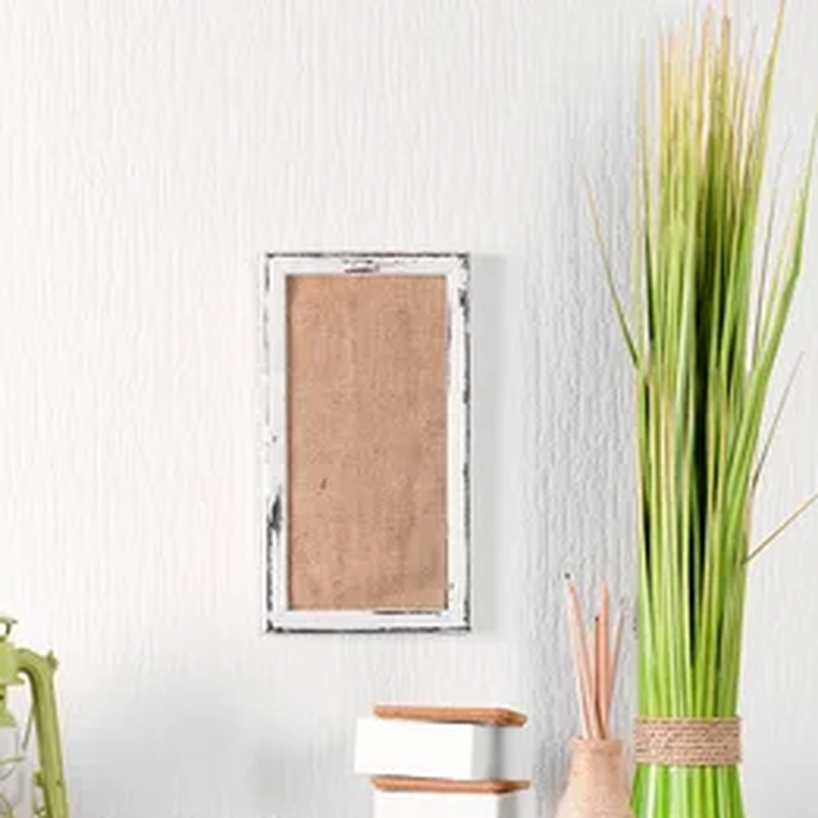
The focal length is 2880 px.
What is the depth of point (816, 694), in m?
2.396
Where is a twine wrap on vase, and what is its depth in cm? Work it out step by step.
Location: (687, 741)
Opposite edges: (634, 741), (738, 741)
Size in pixels = 738 - 634 = 104 px
Actual size: about 8.0 cm
Depth = focal length * actual size / size in pixels = 2880 * 8.0 / 104 = 221.5 cm
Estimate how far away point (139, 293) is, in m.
2.393
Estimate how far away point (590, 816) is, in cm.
214.5
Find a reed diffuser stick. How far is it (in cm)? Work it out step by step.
Location: (593, 659)
Opposite edges: (568, 578), (600, 738)
Size in pixels = sqrt((600 - 568)^2 + (738 - 578)^2) = 163 px
Actual size: about 12.5 cm
Depth = focal length * actual size / size in pixels = 2880 * 12.5 / 163 = 220.9 cm
